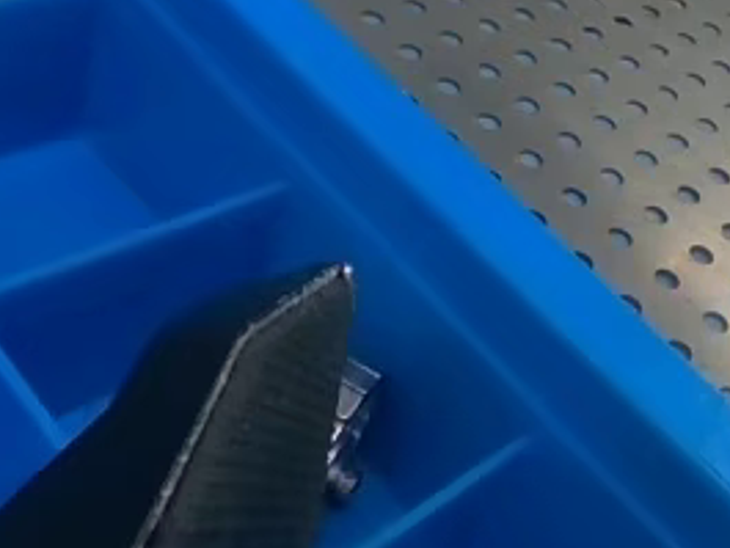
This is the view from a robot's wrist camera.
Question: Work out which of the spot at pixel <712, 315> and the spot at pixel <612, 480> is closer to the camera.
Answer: spot at pixel <612, 480>

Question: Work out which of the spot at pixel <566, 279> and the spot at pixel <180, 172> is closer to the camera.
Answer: spot at pixel <566, 279>

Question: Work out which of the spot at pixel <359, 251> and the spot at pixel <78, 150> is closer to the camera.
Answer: spot at pixel <359, 251>

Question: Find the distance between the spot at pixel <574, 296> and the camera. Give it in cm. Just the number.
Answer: 15.3

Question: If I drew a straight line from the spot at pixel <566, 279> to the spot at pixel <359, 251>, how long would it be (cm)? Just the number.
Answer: 3.5

